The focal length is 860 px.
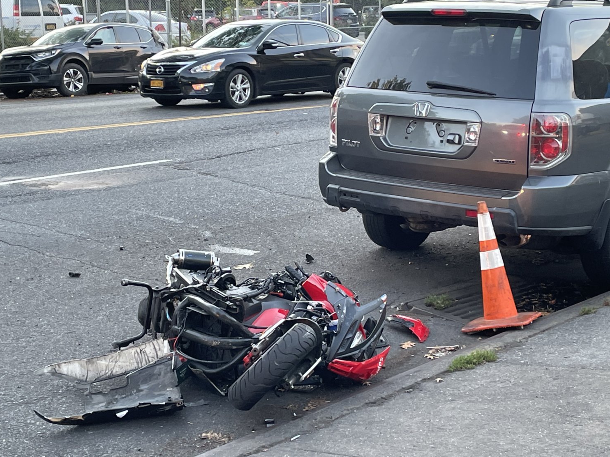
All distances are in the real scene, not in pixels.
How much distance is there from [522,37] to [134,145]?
24.4ft

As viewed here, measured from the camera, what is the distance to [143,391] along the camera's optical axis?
4.15 metres

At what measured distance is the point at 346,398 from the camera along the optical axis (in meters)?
4.26

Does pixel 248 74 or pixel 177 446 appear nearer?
pixel 177 446

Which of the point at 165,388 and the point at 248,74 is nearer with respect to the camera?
the point at 165,388

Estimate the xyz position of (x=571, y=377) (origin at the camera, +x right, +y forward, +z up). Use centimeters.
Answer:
(135, 436, -76)

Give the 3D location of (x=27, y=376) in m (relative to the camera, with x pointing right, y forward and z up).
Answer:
(-1.49, 4.61, -0.79)

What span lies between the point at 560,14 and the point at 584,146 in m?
0.87

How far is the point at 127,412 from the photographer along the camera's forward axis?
160 inches

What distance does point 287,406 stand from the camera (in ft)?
14.1

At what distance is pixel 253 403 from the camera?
3.98 meters

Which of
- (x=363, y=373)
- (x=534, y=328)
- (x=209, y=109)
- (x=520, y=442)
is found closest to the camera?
(x=520, y=442)

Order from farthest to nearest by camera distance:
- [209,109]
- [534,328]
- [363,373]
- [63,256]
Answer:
[209,109] > [63,256] > [534,328] > [363,373]

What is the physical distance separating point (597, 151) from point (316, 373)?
2.38 meters

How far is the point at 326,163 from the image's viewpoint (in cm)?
618

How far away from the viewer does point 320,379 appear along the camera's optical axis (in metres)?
4.46

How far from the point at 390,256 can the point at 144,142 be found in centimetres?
617

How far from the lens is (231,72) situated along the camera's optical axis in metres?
16.1

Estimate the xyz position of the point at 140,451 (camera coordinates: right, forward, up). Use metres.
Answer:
(-0.74, 3.85, -1.00)

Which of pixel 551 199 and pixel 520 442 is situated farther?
pixel 551 199

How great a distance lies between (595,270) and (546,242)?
1.39 feet

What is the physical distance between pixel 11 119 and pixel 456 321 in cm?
1121

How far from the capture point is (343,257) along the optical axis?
6.86 meters
